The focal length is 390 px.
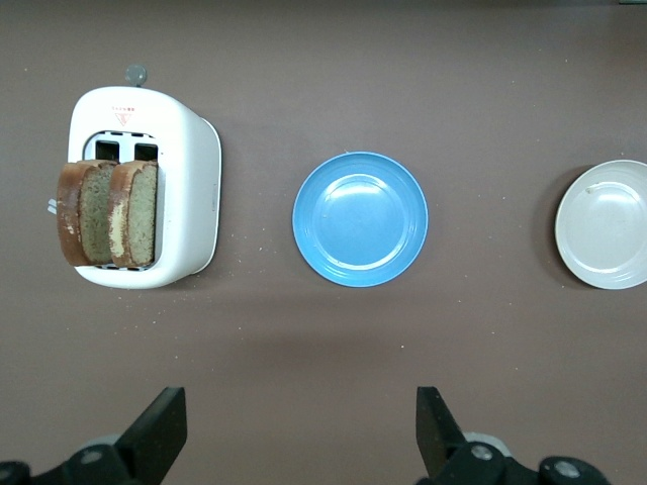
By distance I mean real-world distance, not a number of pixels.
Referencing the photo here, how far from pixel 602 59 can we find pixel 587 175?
177 mm

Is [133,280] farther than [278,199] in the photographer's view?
No

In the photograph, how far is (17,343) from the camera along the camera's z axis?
0.594 meters

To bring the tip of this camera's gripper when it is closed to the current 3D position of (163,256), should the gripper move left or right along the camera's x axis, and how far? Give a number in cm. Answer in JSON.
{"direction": "left", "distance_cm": 17.1}

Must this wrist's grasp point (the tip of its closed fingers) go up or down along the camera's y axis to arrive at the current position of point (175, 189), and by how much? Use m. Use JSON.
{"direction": "up", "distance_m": 0.125}

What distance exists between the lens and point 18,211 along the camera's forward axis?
57.5 centimetres

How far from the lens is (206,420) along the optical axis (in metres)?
0.619

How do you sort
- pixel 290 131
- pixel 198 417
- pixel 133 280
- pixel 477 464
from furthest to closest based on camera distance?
pixel 198 417 → pixel 290 131 → pixel 133 280 → pixel 477 464

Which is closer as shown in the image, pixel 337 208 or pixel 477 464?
pixel 477 464

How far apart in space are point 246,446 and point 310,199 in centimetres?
40.7

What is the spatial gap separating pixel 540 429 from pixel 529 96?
1.758 ft

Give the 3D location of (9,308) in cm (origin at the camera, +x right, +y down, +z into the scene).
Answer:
(-48.1, 9.3, 58.8)

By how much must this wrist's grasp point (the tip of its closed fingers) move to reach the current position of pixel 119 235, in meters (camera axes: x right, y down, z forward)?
(-0.180, -0.072, 0.194)

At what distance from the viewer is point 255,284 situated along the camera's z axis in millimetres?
601

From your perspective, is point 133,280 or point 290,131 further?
point 290,131

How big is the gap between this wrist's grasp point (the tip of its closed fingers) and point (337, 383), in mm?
483

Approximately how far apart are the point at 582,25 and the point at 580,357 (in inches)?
20.22

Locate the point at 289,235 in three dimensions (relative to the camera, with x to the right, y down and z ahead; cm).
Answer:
(-5.7, -1.7, 59.6)

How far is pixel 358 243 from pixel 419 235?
9.1 centimetres

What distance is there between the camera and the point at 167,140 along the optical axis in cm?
42.1

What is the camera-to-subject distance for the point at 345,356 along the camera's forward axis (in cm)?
61.8

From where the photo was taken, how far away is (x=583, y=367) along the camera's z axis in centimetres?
63.5

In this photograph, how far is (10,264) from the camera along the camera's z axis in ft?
1.909

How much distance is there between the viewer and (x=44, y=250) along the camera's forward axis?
0.582m

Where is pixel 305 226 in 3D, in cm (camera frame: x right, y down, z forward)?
(-3.2, -3.0, 58.4)

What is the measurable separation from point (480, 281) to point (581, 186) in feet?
0.681

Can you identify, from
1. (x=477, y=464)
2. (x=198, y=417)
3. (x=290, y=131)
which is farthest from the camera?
(x=198, y=417)
